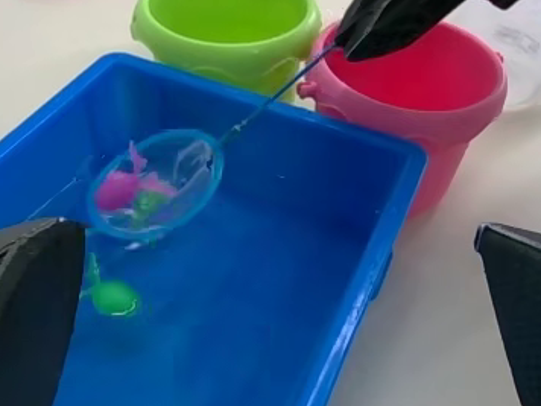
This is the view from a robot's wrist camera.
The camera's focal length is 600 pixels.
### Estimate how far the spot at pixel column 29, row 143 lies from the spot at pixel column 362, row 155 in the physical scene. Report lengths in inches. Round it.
7in

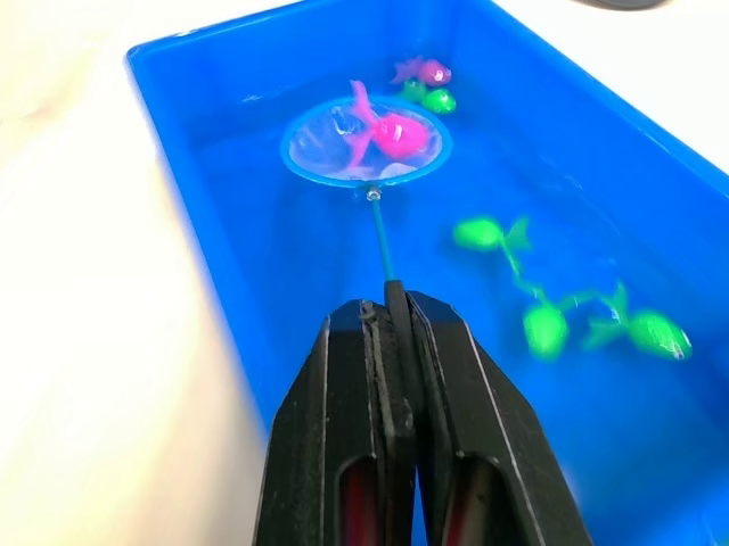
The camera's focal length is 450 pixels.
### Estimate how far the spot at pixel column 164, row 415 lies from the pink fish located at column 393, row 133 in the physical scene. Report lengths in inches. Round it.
6in

